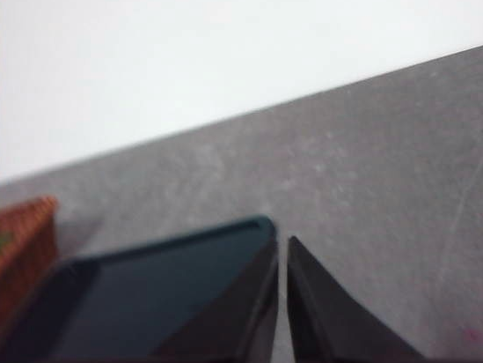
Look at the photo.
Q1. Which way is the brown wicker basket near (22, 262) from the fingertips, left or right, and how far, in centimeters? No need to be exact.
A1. 28 centimeters to the left.

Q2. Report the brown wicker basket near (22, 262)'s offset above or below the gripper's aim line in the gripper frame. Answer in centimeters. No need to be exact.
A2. 19 centimeters down.

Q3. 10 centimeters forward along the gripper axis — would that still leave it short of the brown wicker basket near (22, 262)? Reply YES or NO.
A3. YES.

